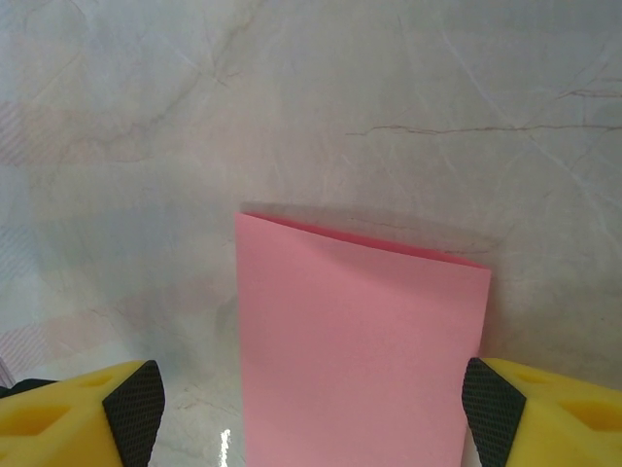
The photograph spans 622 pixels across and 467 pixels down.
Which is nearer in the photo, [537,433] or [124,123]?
[537,433]

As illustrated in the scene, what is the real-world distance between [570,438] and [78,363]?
35.7 centimetres

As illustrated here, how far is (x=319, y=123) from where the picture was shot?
0.119 meters

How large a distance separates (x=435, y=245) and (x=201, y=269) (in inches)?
4.39

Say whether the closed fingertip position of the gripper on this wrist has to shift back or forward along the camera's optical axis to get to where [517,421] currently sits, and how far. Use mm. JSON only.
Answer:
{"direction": "back", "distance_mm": 22}

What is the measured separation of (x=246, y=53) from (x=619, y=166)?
114 mm

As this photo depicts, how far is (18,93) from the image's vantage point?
11.82 inches

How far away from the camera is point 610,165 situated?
0.248ft

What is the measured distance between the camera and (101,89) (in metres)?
0.209

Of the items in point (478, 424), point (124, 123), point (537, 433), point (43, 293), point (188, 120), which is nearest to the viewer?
point (537, 433)

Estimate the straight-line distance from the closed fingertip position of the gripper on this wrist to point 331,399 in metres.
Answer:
0.048

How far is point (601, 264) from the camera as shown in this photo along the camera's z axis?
0.079m

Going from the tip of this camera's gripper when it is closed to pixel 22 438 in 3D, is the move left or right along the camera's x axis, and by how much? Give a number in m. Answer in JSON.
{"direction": "left", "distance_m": 0.046}

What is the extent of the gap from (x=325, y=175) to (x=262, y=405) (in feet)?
0.337

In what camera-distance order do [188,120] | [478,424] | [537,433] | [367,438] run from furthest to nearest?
[188,120] > [367,438] > [478,424] > [537,433]

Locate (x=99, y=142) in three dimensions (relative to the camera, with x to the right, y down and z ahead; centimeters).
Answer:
(-12.1, -5.4, 22.2)

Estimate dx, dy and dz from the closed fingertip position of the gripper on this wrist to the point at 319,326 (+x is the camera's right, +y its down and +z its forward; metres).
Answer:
(0.003, -0.004, 0.039)

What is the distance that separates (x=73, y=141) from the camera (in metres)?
0.246

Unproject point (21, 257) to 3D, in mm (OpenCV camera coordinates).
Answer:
(-283, 22, 376)

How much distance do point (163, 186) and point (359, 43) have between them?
4.65 inches

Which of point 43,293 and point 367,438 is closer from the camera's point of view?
point 367,438

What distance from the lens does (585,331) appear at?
0.272ft

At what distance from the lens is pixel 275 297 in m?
0.144

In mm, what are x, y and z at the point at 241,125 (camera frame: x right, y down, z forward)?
(-24, -41, 142)

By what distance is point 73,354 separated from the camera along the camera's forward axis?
321 mm

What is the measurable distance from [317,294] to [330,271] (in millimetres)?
11

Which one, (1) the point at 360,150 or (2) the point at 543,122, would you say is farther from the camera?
(1) the point at 360,150
